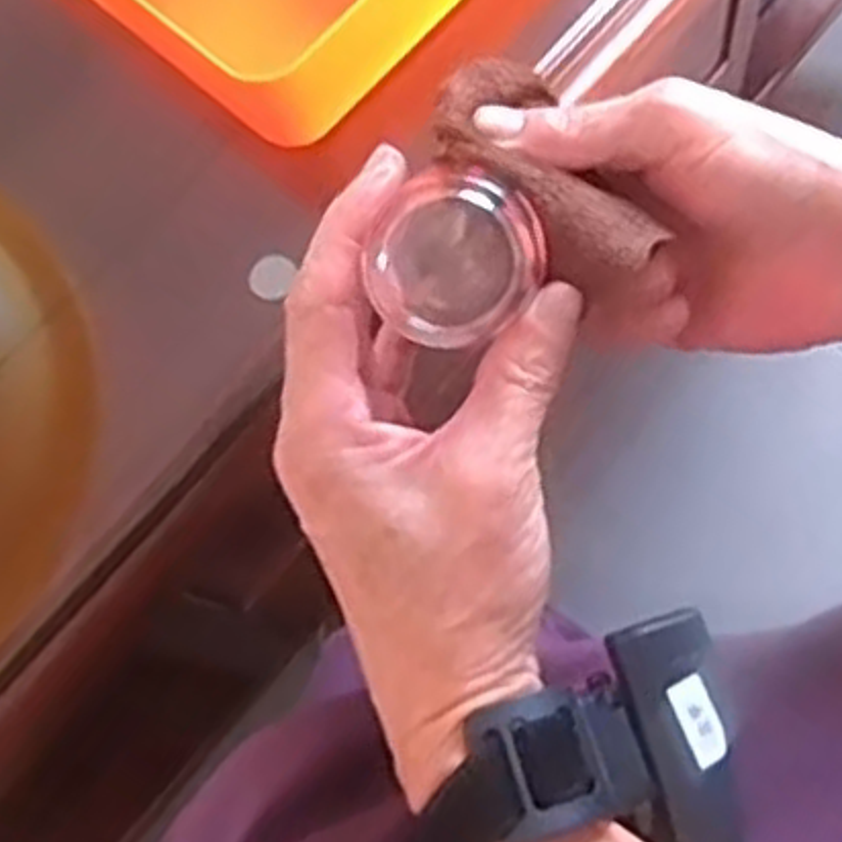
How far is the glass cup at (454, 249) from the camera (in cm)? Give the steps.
Edge pixels: (458, 169), (457, 352)
Physical size ~ 5.5 cm
Apparent size = sqrt((458 - 457)**2 + (352 - 169)**2) = 183 px
Focal length ~ 1240 px
Depth = focal length * physical size / apparent size = 1240 * 5.5 / 183 = 37.3 cm
